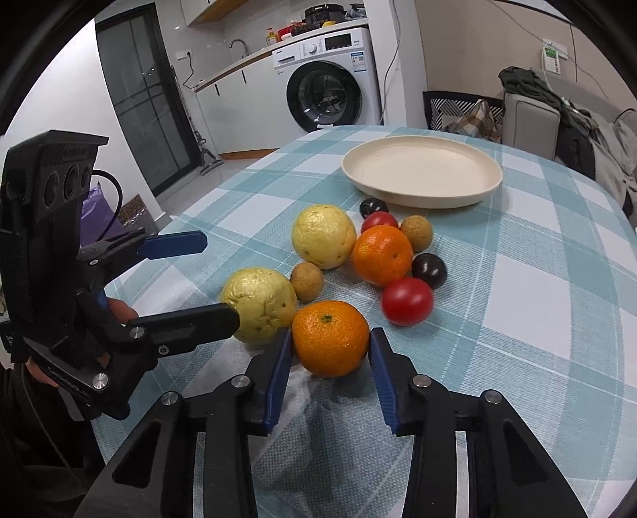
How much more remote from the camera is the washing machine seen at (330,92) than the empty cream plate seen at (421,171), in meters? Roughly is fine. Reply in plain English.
Subtracting the depth of the empty cream plate seen at (421,171) from that of the washing machine seen at (330,92) gives 1.06m.

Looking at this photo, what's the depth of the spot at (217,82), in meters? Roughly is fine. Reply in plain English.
The camera sees the spot at (217,82) at a depth of 1.44m.

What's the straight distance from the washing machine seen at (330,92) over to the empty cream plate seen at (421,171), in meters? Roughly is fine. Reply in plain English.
The segment joining the washing machine seen at (330,92) and the empty cream plate seen at (421,171) has a length of 1.55m.

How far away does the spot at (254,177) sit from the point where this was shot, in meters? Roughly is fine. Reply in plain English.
Measured from the camera, the spot at (254,177) is 0.38m away.

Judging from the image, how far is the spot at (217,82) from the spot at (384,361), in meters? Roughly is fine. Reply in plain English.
The Euclidean distance from the spot at (217,82) to the spot at (384,361) measures 2.39m.

